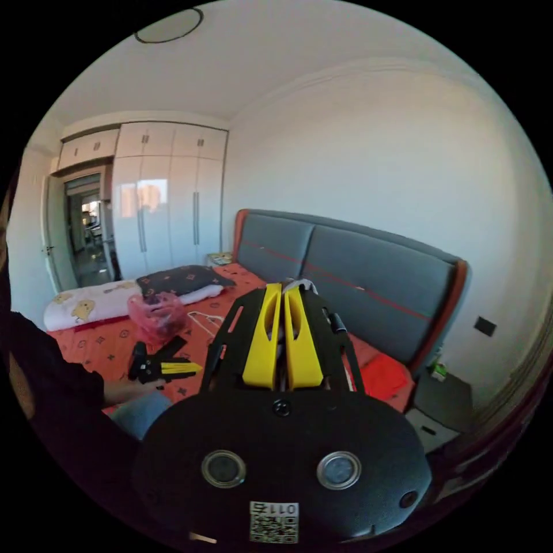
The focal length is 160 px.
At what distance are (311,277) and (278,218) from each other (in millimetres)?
639

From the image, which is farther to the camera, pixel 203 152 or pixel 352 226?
pixel 203 152

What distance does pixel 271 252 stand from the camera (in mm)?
1492

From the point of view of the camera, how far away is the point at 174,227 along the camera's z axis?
205.9 cm

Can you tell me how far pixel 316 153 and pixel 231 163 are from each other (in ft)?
4.890

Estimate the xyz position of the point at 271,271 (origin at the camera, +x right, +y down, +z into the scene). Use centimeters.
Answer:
(-5.5, -10.0, 150.9)

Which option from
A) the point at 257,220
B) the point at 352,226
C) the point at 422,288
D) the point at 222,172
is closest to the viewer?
the point at 422,288

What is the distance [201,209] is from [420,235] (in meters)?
2.666

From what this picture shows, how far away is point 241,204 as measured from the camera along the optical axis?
2005 mm

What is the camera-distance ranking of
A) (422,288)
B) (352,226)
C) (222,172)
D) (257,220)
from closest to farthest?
1. (422,288)
2. (352,226)
3. (257,220)
4. (222,172)

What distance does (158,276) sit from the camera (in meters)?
1.059

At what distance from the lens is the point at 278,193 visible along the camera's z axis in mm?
1503

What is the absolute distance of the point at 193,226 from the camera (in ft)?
7.369

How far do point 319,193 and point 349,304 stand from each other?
35.36 inches

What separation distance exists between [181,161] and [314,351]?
109.07 inches

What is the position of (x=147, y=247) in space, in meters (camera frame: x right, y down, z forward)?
(-1.871, -0.505, 1.889)

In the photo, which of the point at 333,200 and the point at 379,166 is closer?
the point at 379,166

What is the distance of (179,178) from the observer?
1.810 meters

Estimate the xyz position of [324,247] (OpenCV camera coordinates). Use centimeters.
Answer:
(33.7, -24.6, 110.7)

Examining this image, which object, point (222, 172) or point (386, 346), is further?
point (222, 172)

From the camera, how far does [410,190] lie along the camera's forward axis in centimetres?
70.8

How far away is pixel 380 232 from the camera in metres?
0.868

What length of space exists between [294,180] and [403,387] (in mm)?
1736
